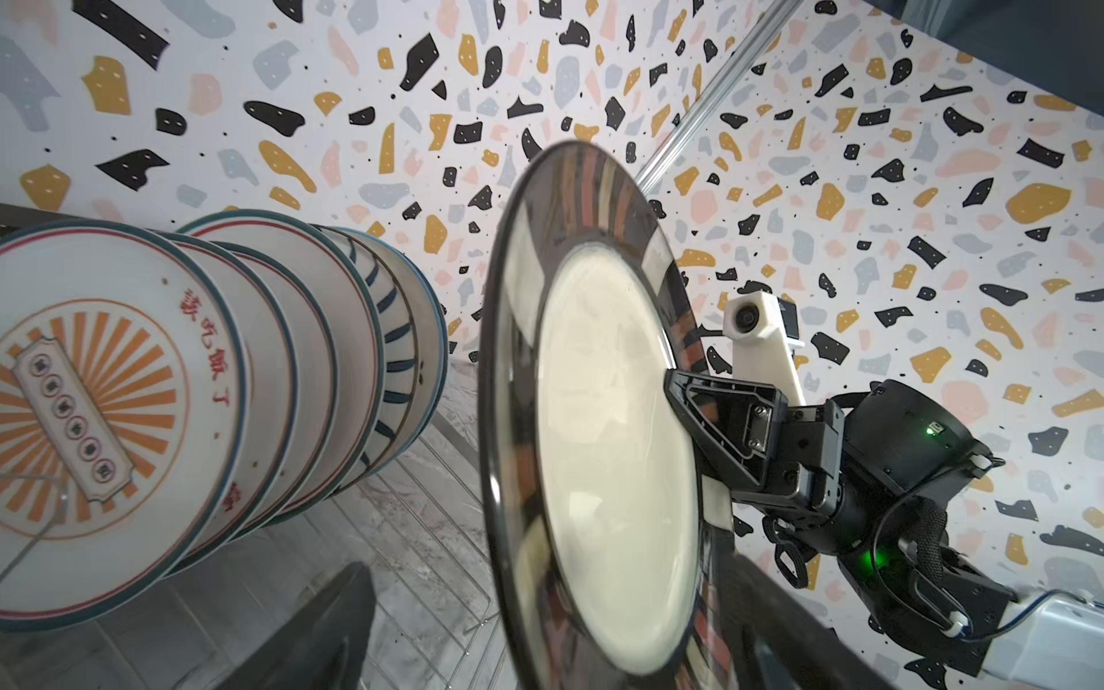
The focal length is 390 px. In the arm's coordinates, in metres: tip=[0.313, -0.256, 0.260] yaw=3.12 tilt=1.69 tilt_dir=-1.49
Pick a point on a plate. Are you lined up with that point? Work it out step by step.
Plate: pixel (124, 389)
Going straight down, the gripper lands at: (542, 587)
Gap right in the image ≈ -0.171 m
Gap up in the image ≈ 0.114 m
Image right, in the arm's axes = (cos(yaw), sin(yaw)) = (cos(3.12), sin(3.12)) = (-1.000, 0.022)
Image up, in the arm's axes = (-sin(yaw), cos(yaw)) = (-0.022, -1.000)
Move = gap right × image right + gap up × image up = -0.171 × (-1.000, 0.022) + 0.114 × (-0.022, -1.000) = (0.168, -0.118) m
Goal = tip + move = (0.313, -0.256) + (0.168, -0.118) = (0.481, -0.374) m
Length of the move = √(0.168² + (-0.118)²) = 0.205 m
Lined up (within 0.02 m)? 0.205 ≥ 0.02, so no
